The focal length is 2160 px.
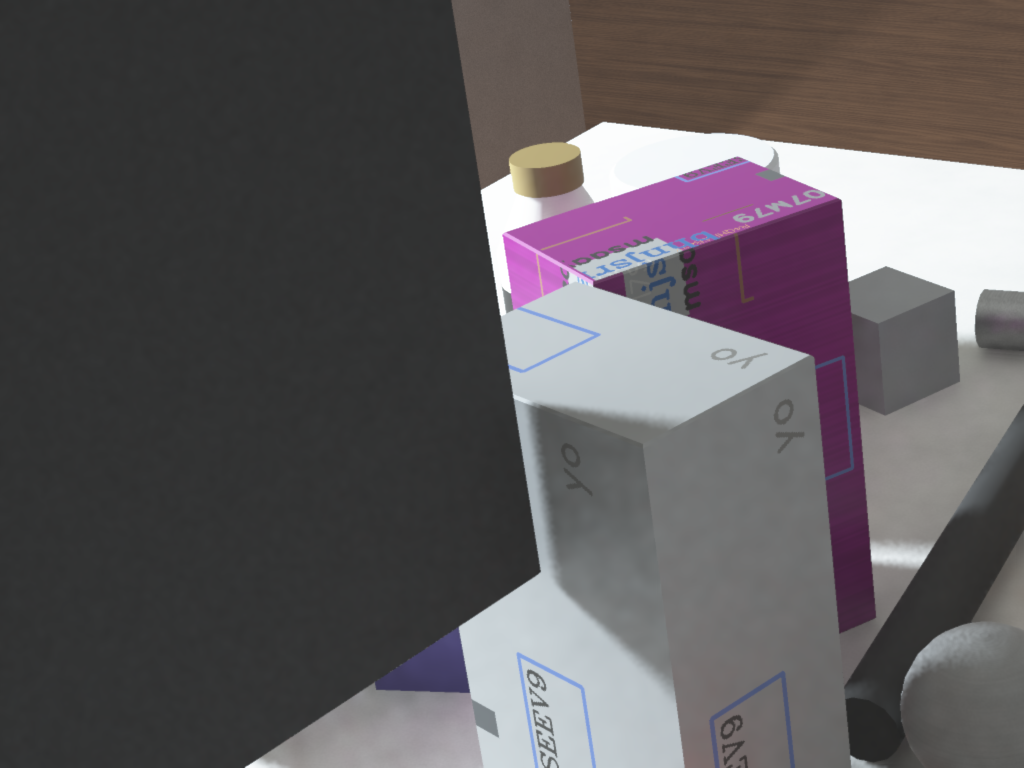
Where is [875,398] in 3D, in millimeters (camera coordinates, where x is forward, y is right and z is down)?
(930, 156, 6)

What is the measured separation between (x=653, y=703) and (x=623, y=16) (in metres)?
3.487

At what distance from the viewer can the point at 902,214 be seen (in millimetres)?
1133

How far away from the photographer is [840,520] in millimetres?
761

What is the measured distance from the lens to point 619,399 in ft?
1.950

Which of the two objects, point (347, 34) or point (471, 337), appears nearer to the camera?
point (347, 34)

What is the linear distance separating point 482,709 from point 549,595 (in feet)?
0.242

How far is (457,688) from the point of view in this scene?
780 millimetres

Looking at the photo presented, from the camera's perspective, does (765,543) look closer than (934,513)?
Yes

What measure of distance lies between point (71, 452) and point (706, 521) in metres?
0.182

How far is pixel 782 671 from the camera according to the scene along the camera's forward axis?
24.73 inches

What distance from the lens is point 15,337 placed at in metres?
0.479

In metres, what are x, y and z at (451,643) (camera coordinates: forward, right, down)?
(0.771, -0.022, 0.092)

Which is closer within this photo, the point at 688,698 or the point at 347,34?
the point at 347,34

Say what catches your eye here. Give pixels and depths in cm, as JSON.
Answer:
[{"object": "cube", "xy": [902, 338], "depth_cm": 92.1}]

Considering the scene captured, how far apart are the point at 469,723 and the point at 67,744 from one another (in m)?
0.266

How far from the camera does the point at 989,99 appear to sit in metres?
3.307

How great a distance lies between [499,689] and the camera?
0.675 m
